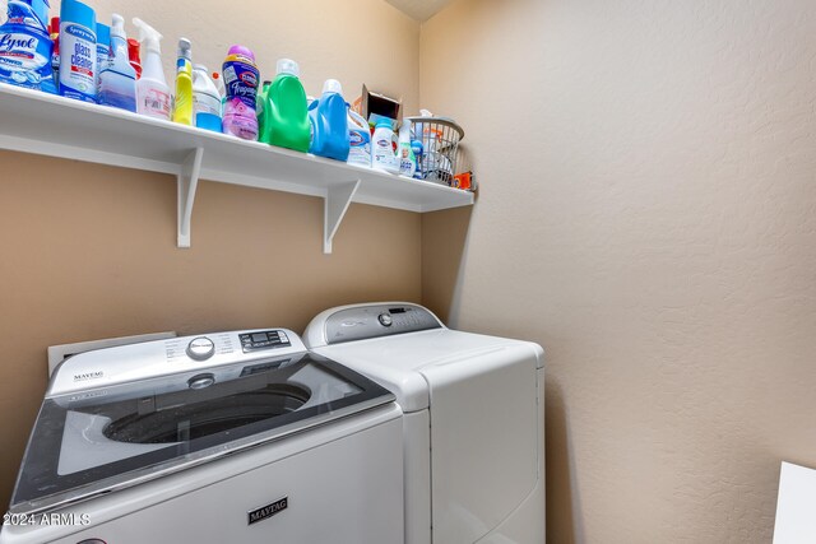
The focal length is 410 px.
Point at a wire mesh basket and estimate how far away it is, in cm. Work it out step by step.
Location: (436, 147)
Endpoints: (432, 117), (441, 182)
Apparent span = √((441 - 432)² + (182 - 117)²) = 66 px
Real span ≈ 27.1 cm
Depth = focal length · real span / apparent span = 410 · 27.1 / 66 = 168.3 cm
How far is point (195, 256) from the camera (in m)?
1.385
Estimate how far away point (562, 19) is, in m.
1.506
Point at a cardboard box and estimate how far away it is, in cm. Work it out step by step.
Location: (376, 106)
Endpoints: (355, 101), (399, 112)
Apparent span = √((399 - 355)² + (112 - 101)²) = 45 px
Real span ≈ 18.6 cm
Depth = focal length · real span / apparent span = 410 · 18.6 / 45 = 169.5 cm
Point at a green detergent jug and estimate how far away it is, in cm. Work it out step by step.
Location: (284, 110)
Endpoints: (283, 59), (286, 147)
Apparent span = √((286 - 283)² + (147 - 59)²) = 88 px
Real span ≈ 26.0 cm
Depth = focal length · real span / apparent span = 410 · 26.0 / 88 = 121.1 cm
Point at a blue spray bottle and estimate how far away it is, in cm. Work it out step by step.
Location: (117, 71)
Endpoints: (116, 14), (119, 107)
Apparent span = √((119 - 116)² + (107 - 14)²) = 93 px
Real span ≈ 23.2 cm
Depth = focal length · real span / apparent span = 410 · 23.2 / 93 = 102.3 cm
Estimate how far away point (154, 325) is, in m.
1.300
